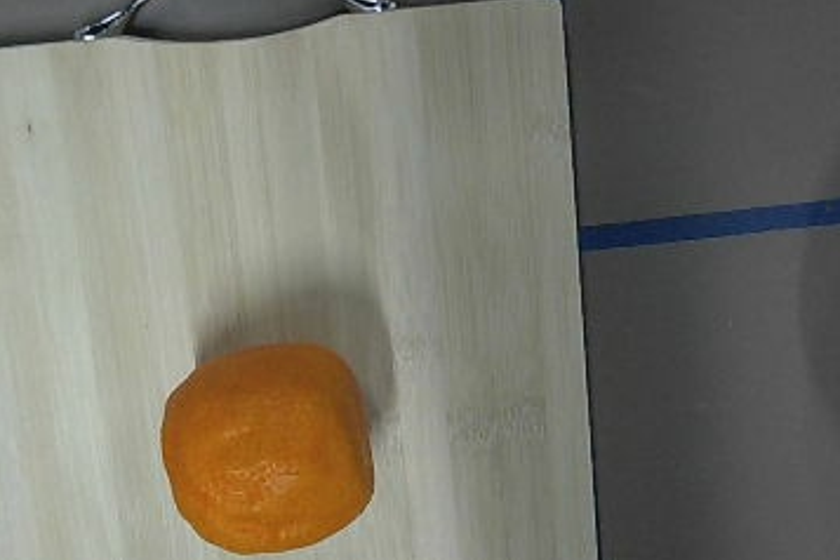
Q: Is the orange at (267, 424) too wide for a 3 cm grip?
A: Yep.
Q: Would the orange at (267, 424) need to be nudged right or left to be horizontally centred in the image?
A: Right.
